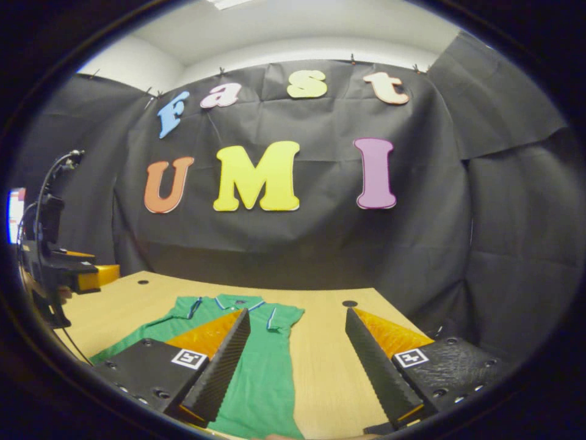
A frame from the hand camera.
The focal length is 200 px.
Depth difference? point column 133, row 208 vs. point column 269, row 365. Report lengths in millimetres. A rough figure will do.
481 mm
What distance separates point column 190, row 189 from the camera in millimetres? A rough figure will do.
772 mm
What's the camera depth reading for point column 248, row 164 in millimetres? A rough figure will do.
758 mm
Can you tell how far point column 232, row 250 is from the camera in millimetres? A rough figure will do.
730 mm
